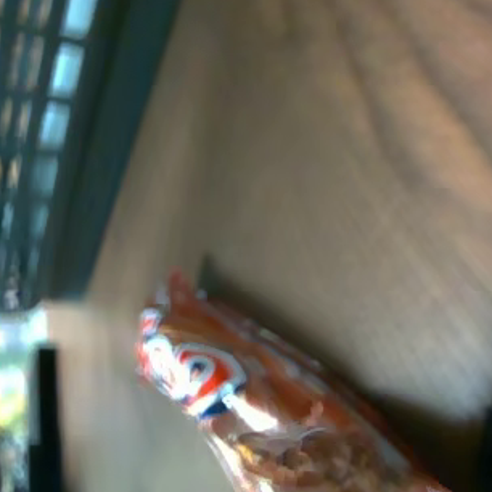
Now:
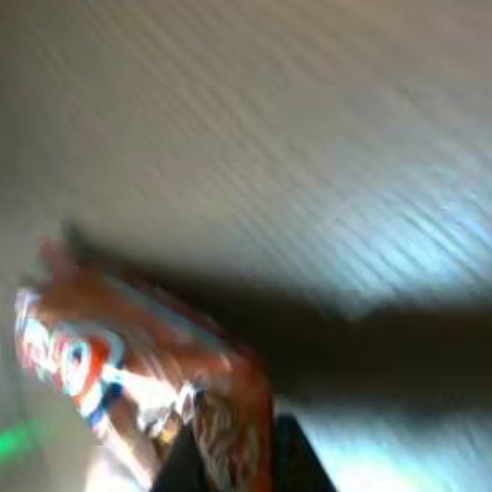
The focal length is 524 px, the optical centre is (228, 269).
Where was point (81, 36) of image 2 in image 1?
[280, 287]
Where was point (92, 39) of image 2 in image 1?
[290, 296]
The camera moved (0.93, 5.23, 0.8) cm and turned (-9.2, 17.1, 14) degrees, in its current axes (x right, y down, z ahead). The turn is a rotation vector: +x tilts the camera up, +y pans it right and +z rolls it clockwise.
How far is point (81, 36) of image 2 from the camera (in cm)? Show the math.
Match in image 1: (280, 287)
Lens distortion: small
Corrected for the turn = (280, 287) rotated by (9.2, -17.1, -14) degrees = (115, 208)
Parallax in y = 208 − 36 = 172 px
Pixels from centre = 208 − 269 = -61 px
Depth = (focal length × move down − pixels from centre × move ahead) ÷ parallax = (524 × 5.23 − (-61) × 0.8) ÷ 172 = (2740.52 − (-48.8)) ÷ 172 = 2789.32 ÷ 172 = 16.2 cm
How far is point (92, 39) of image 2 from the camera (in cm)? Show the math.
Match in image 1: (290, 296)
Lens distortion: small
Corrected for the turn = (290, 296) rotated by (9.2, -17.1, -14) degrees = (128, 215)
Parallax in y = 215 − 39 = 176 px
Pixels from centre = 215 − 269 = -54 px
Depth = (focal length × move down − pixels from centre × move ahead) ÷ parallax = (524 × 5.23 − (-54) × 0.8) ÷ 176 = (2740.52 − (-43.2)) ÷ 176 = 2783.72 ÷ 176 = 15.8 cm
